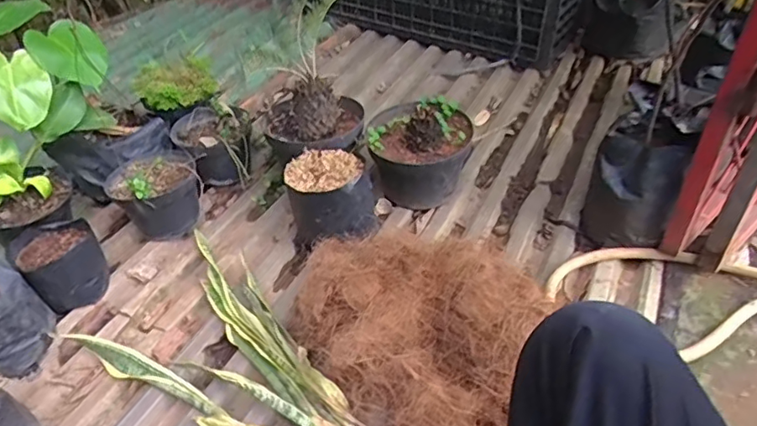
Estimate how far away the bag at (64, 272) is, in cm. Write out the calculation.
Opposite edges: (39, 226), (83, 307)
Actual size ≈ 16.9 cm
Size in pixels = √((83 − 39)² + (307 − 226)²) = 92 px
Focal length ≈ 570 px
Distance = focal length × actual size / size in pixels = 570 × 16.9 / 92 = 104.7 cm
